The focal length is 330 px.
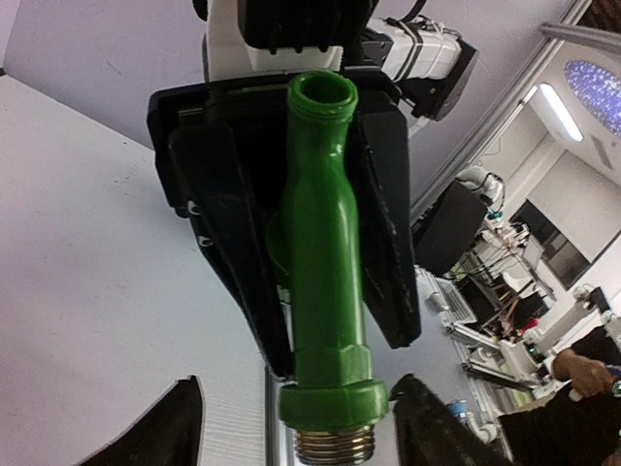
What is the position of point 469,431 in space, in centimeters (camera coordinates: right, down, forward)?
(3.9, 4.8, 6.0)

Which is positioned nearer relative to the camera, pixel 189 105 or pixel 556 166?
pixel 189 105

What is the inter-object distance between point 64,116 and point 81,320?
17.89 inches

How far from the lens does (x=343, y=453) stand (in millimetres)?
62

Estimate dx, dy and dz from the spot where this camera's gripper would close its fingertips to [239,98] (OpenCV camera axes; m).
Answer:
(-0.022, -0.097, 0.015)

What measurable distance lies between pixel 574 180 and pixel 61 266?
20.072 feet

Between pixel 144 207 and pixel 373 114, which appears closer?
pixel 373 114

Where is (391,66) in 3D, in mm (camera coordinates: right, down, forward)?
(85, -152, 281)

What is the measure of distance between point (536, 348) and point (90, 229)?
112.5cm

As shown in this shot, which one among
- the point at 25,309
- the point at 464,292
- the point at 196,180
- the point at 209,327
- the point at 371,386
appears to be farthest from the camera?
the point at 464,292

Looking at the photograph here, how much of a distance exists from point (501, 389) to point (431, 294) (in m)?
0.342

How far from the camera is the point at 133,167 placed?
0.543 m

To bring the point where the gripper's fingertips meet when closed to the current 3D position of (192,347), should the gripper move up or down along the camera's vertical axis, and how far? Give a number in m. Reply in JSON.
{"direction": "down", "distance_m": 0.091}

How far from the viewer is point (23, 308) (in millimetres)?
253

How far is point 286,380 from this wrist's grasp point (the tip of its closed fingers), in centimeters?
1.9

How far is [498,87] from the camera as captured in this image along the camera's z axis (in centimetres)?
61.6

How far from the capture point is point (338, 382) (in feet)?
0.218

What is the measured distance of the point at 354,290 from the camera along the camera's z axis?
0.254 feet

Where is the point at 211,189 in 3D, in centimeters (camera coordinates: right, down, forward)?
(-2.6, -1.1, 9.2)

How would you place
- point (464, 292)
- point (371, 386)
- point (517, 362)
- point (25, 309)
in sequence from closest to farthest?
point (371, 386) < point (25, 309) < point (517, 362) < point (464, 292)

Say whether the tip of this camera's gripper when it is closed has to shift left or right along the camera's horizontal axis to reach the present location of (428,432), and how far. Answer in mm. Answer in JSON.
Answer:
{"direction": "right", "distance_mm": 31}

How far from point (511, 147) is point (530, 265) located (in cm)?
316.9

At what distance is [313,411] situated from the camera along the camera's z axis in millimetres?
63

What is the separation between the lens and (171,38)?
532mm

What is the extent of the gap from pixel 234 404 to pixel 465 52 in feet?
1.675

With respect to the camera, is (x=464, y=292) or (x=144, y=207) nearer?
(x=144, y=207)

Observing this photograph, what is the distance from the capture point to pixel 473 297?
1.581 metres
